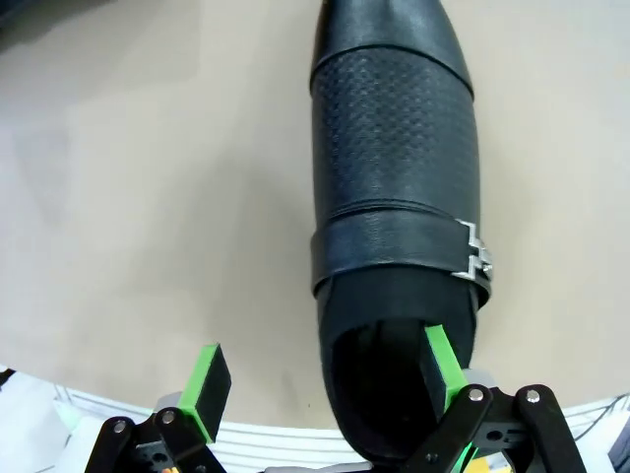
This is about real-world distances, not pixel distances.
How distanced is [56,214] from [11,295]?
138 mm

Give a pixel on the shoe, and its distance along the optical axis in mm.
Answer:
[394,187], 130 mm

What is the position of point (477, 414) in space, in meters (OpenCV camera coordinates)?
(0.044, 0.047, 0.084)

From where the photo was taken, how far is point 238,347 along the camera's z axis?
0.813 ft

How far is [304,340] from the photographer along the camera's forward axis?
0.788 feet

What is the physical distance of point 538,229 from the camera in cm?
19.8

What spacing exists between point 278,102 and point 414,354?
0.15 metres

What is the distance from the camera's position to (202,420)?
9.8 centimetres

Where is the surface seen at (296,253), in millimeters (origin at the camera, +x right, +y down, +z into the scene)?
(-13, 7, 219)

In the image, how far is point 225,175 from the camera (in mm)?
207

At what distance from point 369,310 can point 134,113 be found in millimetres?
189

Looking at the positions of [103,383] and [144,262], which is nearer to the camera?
[144,262]

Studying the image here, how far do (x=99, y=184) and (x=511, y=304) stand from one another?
29.7cm

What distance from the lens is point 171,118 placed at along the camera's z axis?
0.20 meters

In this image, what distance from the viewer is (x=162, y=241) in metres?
0.23

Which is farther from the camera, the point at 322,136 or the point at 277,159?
the point at 277,159

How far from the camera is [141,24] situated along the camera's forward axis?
177 millimetres

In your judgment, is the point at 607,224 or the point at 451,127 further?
the point at 607,224
